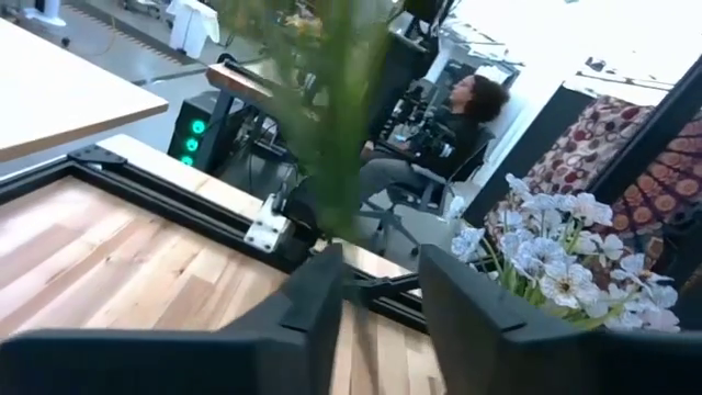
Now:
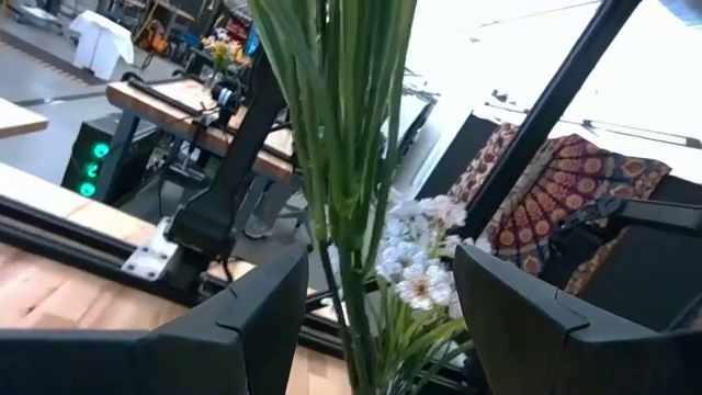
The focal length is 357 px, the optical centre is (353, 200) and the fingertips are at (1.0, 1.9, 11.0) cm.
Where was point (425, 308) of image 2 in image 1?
[571, 306]
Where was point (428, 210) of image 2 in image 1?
[569, 206]
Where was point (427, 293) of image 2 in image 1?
[571, 291]
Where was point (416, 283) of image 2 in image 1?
[559, 281]
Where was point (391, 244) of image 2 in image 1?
[521, 237]
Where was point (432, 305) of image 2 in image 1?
[579, 304]
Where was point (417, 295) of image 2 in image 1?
[560, 292]
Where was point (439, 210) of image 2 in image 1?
[583, 207]
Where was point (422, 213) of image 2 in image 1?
[557, 208]
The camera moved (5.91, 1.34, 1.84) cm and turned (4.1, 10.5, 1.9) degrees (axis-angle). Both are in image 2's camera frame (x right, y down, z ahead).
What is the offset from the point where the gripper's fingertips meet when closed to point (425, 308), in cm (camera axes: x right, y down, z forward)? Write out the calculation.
In image 1: (571, 306)
Lens distortion: small
Corrected for the turn = (571, 306) rotated by (-4.1, -10.5, -1.9) degrees = (496, 318)
Parallax in x = 496 − 425 = 71 px
Pixels from centre = 496 − 353 = 143 px
Depth = (focal length × move right − pixels from centre × move ahead) / parallax = (357 × 5.91 − 143 × 1.84) / 71 = (2109.87 − 263.12) / 71 = 1846.75 / 71 = 26.0 cm
Right of the camera = (x − centre x) × depth / focal length = (425 − 353) × 26.0 / 357 = 5.2 cm
Down from the camera = (y − centre y) × depth / focal length = (308 − 200) × 26.0 / 357 = 7.9 cm
Offset = (right, down, depth) − fingertips = (5.2, 7.9, 26.0) − (1.0, 1.9, 11.0) = (4.2, 6.0, 15.0) cm
Between the fingers? no
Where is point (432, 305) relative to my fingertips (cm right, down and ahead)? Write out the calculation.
In image 1: (579, 304)
Lens distortion: small
Corrected for the turn = (579, 304) rotated by (-4.1, -10.5, -1.9) degrees = (503, 315)
Parallax in x = 503 − 432 = 71 px
Pixels from centre = 503 − 353 = 150 px
Depth = (focal length × move right − pixels from centre × move ahead) / parallax = (357 × 5.91 − 150 × 1.84) / 71 = (2109.87 − 276) / 71 = 1833.87 / 71 = 25.8 cm
Right of the camera = (x − centre x) × depth / focal length = (432 − 353) × 25.8 / 357 = 5.7 cm
Down from the camera = (y − centre y) × depth / focal length = (305 − 200) × 25.8 / 357 = 7.6 cm
Offset = (right, down, depth) − fingertips = (5.7, 7.6, 25.8) − (1.0, 1.9, 11.0) = (4.7, 5.7, 14.8) cm
Between the fingers? no
